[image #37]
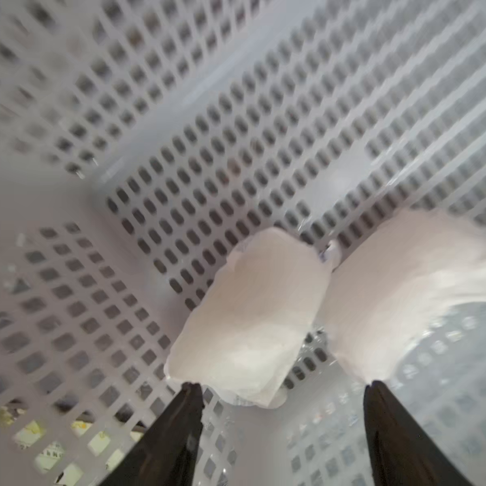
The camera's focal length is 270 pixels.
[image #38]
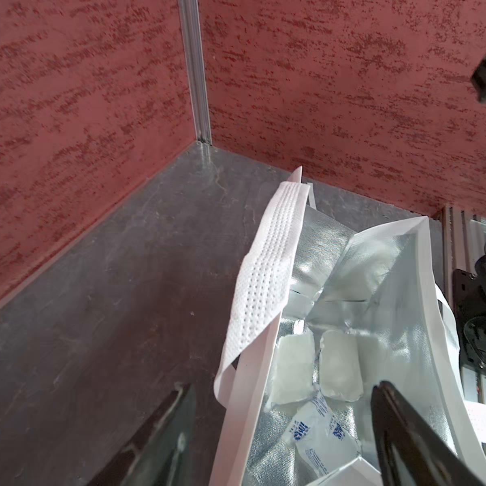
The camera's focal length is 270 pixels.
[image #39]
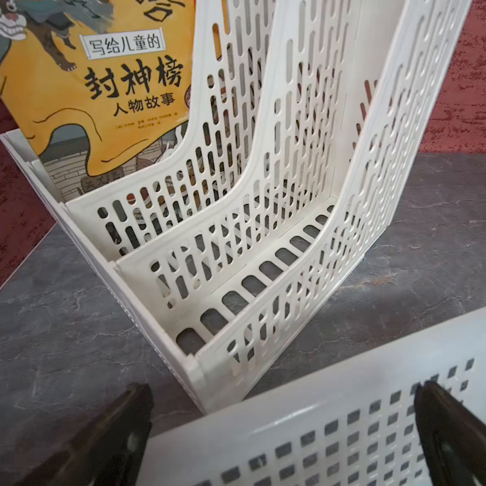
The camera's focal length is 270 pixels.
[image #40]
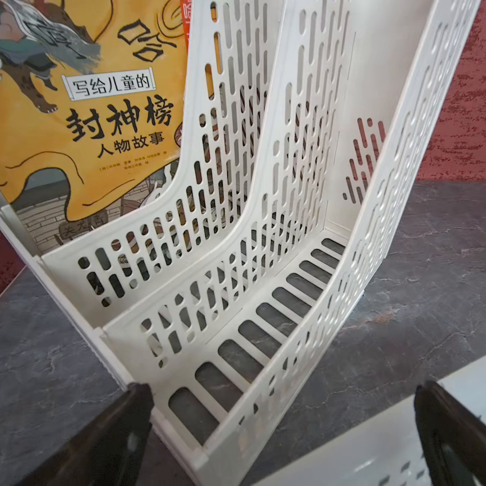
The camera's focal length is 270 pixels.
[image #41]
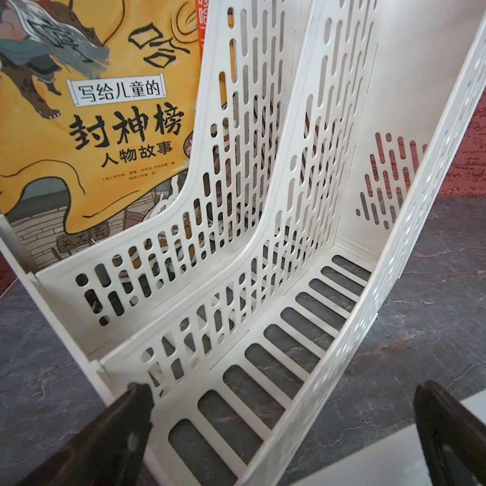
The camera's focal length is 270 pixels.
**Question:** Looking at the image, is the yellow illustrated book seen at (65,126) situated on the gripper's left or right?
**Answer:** Left

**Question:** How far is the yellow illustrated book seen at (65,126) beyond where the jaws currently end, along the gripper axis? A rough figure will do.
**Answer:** Around 12 cm

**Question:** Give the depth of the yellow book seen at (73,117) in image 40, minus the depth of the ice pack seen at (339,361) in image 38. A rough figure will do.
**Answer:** -22 cm

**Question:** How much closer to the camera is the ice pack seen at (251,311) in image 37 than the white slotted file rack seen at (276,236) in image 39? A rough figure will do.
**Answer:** 15 cm

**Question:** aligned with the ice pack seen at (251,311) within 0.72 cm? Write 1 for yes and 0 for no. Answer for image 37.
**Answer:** 0

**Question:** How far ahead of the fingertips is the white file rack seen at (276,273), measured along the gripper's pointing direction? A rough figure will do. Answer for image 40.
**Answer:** Around 18 cm

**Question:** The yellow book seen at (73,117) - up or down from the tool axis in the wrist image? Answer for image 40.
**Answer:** Up

